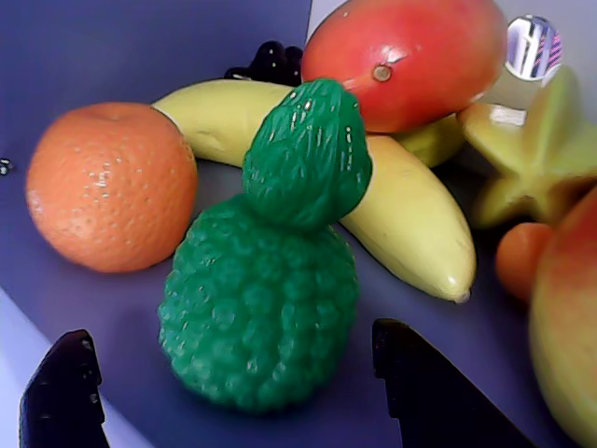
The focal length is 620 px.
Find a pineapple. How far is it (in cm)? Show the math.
Location: (261, 316)
Opposite edges: (225, 404), (333, 80)
Span in the image = √((333 − 225)² + (404 − 80)²) = 342 px
Actual span ≈ 6.9 cm
Depth = focal length × actual span / span in the image = 620 × 6.9 / 342 = 12.5 cm
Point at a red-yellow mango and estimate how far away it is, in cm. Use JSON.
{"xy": [410, 61], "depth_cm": 18.0}
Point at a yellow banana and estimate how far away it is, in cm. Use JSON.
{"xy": [410, 224], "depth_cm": 18.3}
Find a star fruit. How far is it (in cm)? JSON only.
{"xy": [537, 159], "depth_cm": 18.6}
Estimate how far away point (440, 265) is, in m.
0.17
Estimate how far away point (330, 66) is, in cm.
18.5
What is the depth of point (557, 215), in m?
0.19
